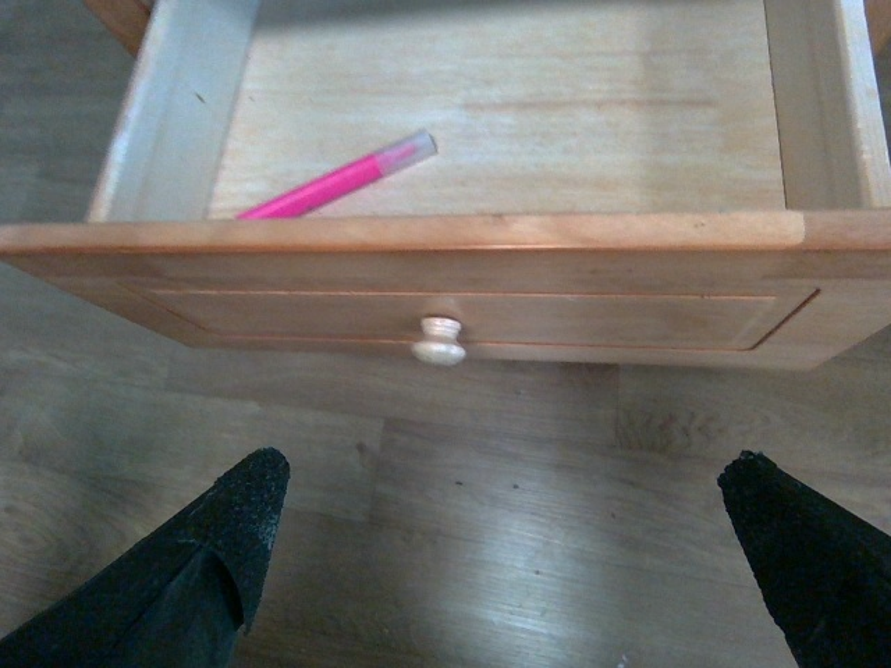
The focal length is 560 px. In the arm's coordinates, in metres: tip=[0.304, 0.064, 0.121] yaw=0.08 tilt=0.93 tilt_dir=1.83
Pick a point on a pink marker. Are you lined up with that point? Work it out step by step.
Pink marker: pixel (326, 188)
Spot straight below the gripper: (559, 546)
Error right in the picture ≈ -0.112 m
Error up in the picture ≈ 0.181 m
Picture right, in the arm's axes = (cos(yaw), sin(yaw)) = (cos(0.08), sin(0.08)) = (0.997, 0.080)
Picture up, in the arm's axes = (-sin(yaw), cos(yaw)) = (-0.080, 0.997)
Move = error right × picture right + error up × picture up = -0.112 × (0.997, 0.080) + 0.181 × (-0.080, 0.997) = (-0.126, 0.171) m
Goal = tip + move = (0.304, 0.064) + (-0.126, 0.171) = (0.178, 0.235) m
Length of the move = √((-0.126)² + 0.171²) = 0.212 m
Lined up (within 0.02 m)? 0.212 ≥ 0.02, so no
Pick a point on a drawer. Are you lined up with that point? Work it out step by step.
Drawer: pixel (655, 187)
Spot straight below the gripper: (559, 546)
Error right in the picture ≈ 0.067 m
Error up in the picture ≈ 0.169 m
Picture right, in the arm's axes = (cos(yaw), sin(yaw)) = (cos(0.08), sin(0.08)) = (0.997, 0.080)
Picture up, in the arm's axes = (-sin(yaw), cos(yaw)) = (-0.080, 0.997)
Move = error right × picture right + error up × picture up = 0.067 × (0.997, 0.080) + 0.169 × (-0.080, 0.997) = (0.053, 0.174) m
Goal = tip + move = (0.304, 0.064) + (0.053, 0.174) = (0.357, 0.238) m
Length of the move = √(0.053² + 0.174²) = 0.182 m
Lined up (within 0.02 m)? 0.182 ≥ 0.02, so no
